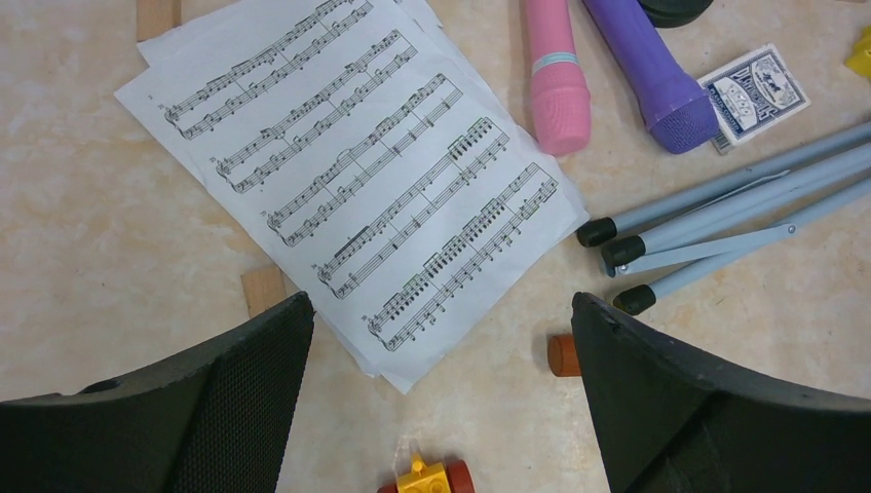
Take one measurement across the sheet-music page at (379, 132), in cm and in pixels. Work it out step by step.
Real size ≈ 20.7 cm
Edge pixels: (259, 243), (456, 63)
Size in pixels = √((456 - 259)² + (243 - 63)²) = 267 px
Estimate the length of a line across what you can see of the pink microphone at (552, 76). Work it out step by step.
Real size ≈ 3.7 cm
Edge pixels: (532, 78), (582, 75)
Size in pixels = √((582 - 532)² + (78 - 75)²) = 50 px
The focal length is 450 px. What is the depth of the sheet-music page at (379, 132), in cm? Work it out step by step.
Depth = focal length × real size / size in pixels = 450 × 20.7 / 267 = 34.9 cm
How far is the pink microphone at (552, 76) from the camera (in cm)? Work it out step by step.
Depth = focal length × real size / size in pixels = 450 × 3.7 / 50 = 33.3 cm
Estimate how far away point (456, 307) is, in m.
0.325
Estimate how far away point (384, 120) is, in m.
0.346
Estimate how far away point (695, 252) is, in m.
0.327
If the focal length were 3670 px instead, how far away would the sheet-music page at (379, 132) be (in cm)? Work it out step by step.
Depth = focal length × real size / size in pixels = 3670 × 20.7 / 267 = 284.5 cm
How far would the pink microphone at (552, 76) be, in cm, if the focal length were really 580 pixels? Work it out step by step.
Depth = focal length × real size / size in pixels = 580 × 3.7 / 50 = 42.9 cm
